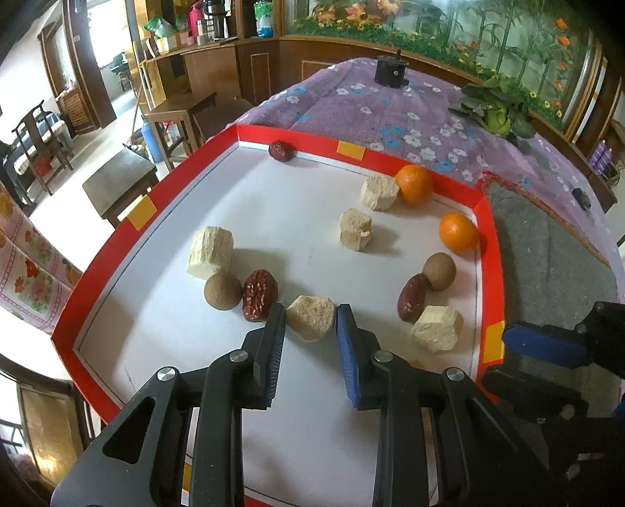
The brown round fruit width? My estimate is 21 mm.
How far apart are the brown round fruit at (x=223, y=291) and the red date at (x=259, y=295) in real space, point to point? It comes to 19 mm.
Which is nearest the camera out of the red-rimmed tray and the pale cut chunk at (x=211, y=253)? Should be the pale cut chunk.
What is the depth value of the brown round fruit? Roughly 118 mm.
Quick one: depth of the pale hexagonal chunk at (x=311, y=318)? I'd estimate 117 mm.
